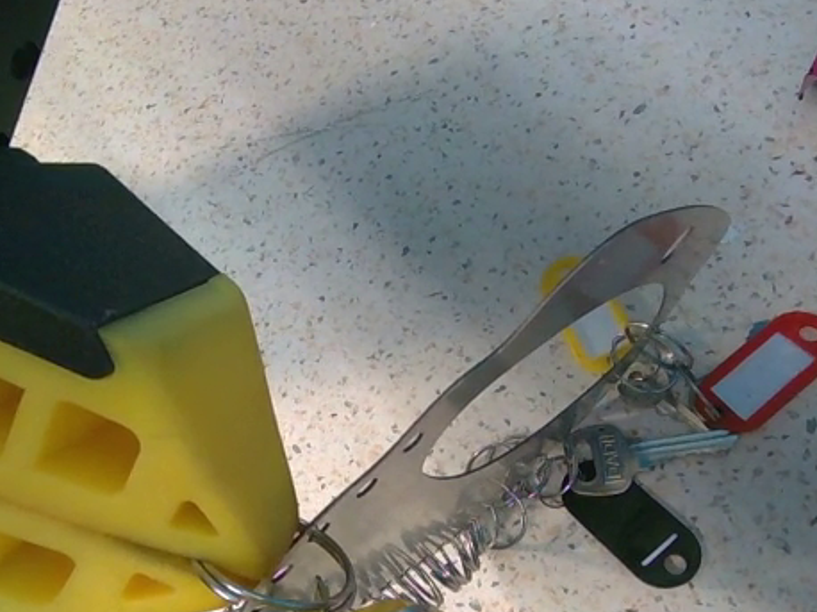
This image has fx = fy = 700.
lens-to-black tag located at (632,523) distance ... 8.7 inches
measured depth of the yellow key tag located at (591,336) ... 9.8 inches
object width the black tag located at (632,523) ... 0.9 inches
